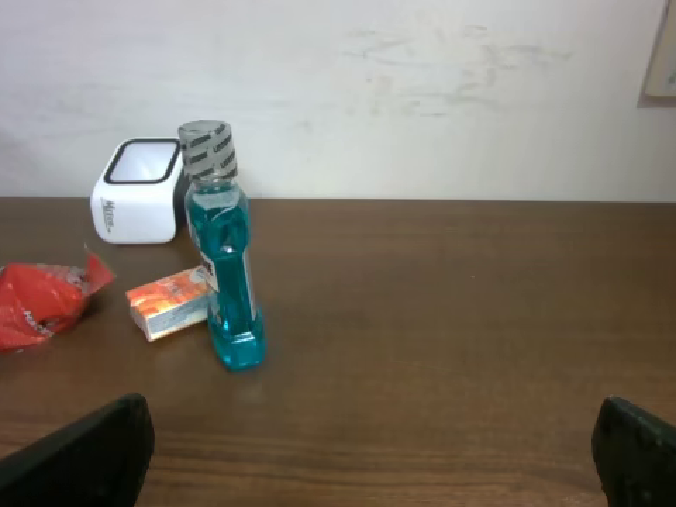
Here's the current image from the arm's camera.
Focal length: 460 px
Prompt: If I tell the robot to shift its gripper leftward in the camera frame, will that help it reach the bottle near (216, 199)? Format: JSON
Response: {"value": "yes"}

Prompt: If the wrist camera were remounted upside down, on which side of the bottle near (216, 199) would the gripper show up in its photos, right or left? Format: JSON
Response: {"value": "left"}

